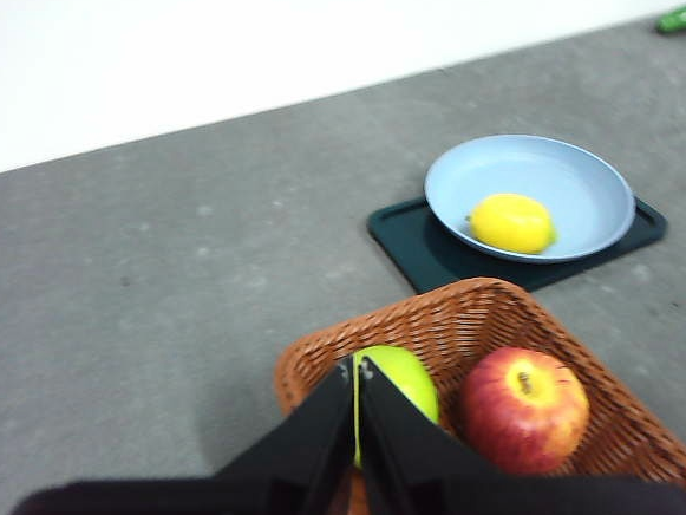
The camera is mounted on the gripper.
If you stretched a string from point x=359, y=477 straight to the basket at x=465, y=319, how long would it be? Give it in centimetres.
15.2 centimetres
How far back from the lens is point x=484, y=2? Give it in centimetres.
82.3 centimetres
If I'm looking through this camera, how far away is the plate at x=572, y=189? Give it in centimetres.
58.9 centimetres
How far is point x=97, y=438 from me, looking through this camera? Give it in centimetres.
39.8 centimetres
